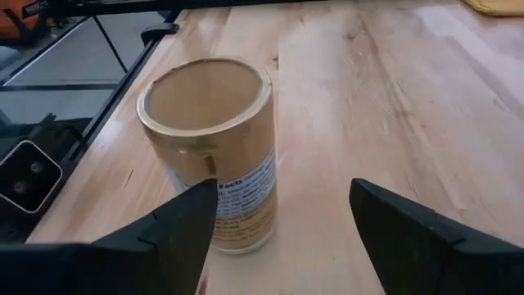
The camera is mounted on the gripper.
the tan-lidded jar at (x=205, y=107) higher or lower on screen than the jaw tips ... higher
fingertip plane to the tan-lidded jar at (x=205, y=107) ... 38 millimeters
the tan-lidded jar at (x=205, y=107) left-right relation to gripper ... left
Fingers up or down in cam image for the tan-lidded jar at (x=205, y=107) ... up
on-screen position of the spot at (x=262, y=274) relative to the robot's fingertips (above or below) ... below
